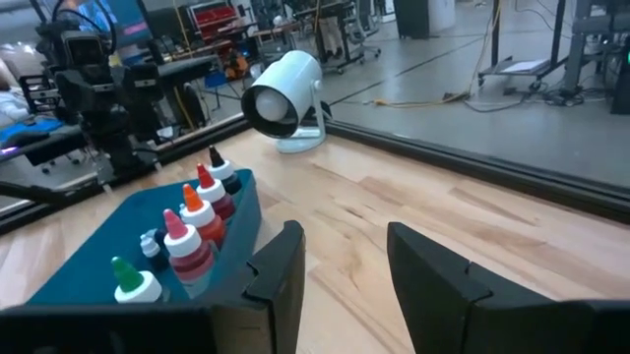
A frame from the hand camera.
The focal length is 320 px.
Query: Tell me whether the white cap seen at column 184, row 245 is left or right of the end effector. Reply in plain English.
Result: Pretty sure it's left.
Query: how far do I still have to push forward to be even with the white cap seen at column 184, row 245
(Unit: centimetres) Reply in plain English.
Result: Around 13.4 cm forward.
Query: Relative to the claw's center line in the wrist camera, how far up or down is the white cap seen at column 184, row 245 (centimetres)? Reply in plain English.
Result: Moving 8.9 cm down aligns it.
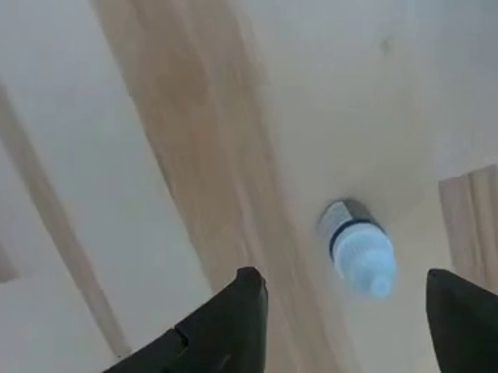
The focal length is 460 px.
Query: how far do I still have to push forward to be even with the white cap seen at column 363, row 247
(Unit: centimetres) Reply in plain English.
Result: Around 2.6 cm forward.
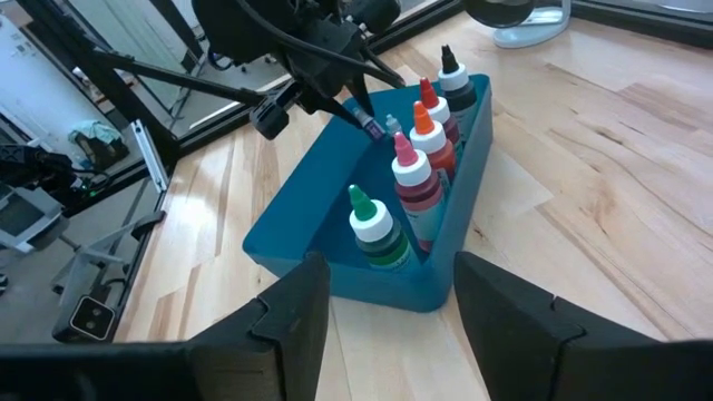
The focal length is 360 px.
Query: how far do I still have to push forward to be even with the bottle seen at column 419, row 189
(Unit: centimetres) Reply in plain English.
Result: Around 16.3 cm forward.
